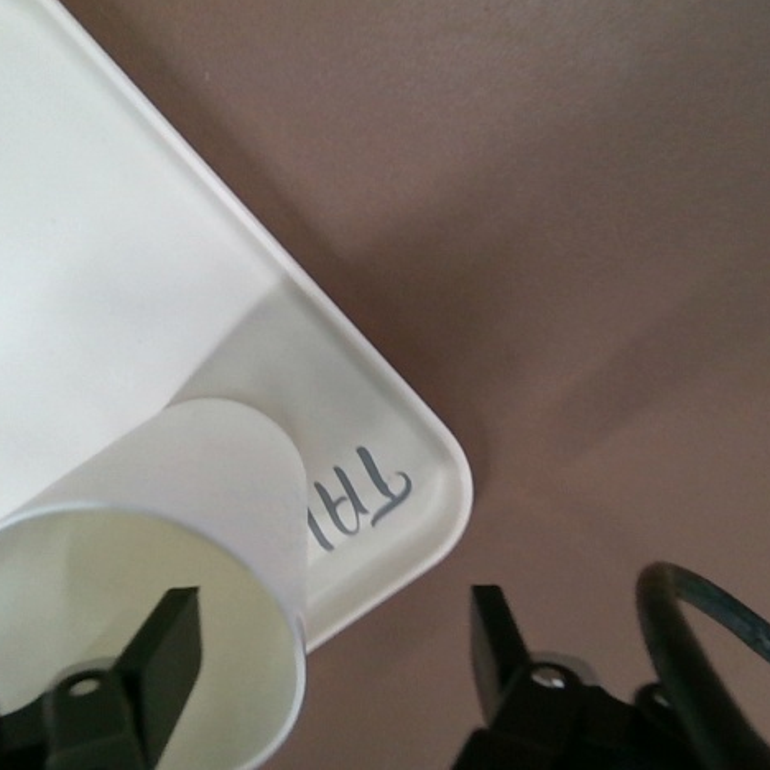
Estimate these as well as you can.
how far is the tray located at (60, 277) away from the gripper tips
Round it.
Answer: 5 inches
Should the end effector go left or right so it's aligned with the cup located at (194, 499)?
Answer: Left
Figure out if the end effector must move up or down in its own image frame to point at the cup located at (194, 499).
Answer: Up
